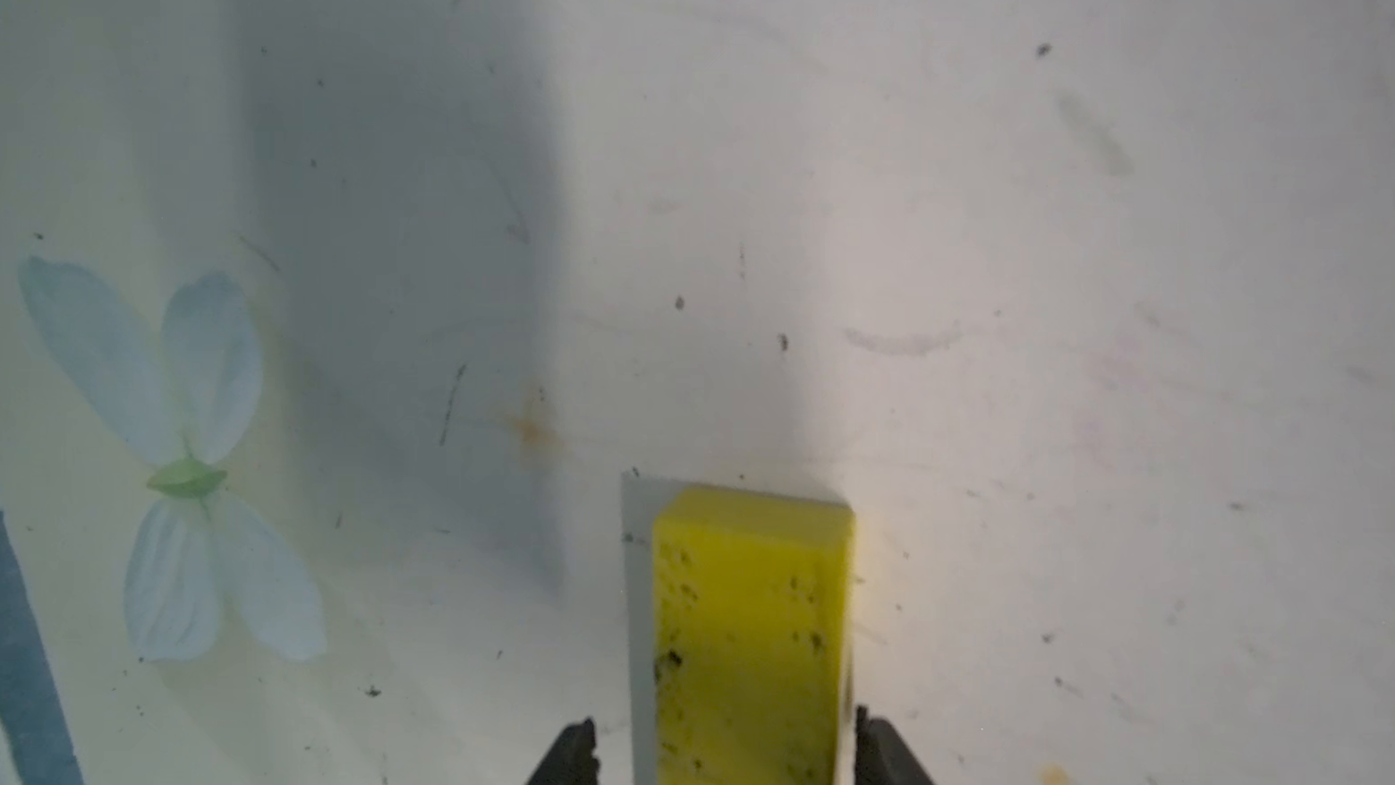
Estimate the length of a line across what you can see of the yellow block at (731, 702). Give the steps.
Actual size ~ 2.8 cm
Endpoints: (657, 702), (841, 702)
Size in pixels = 841 - 657 = 184 px
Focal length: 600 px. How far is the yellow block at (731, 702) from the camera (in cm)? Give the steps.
Distance from the camera = focal length * actual size / size in pixels = 600 * 2.8 / 184 = 9.1 cm
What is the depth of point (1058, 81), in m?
0.073
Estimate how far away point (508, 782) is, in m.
0.136
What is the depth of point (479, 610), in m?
0.125
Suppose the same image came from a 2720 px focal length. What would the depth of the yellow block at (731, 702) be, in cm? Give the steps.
Distance from the camera = focal length * actual size / size in pixels = 2720 * 2.8 / 184 = 41.4 cm
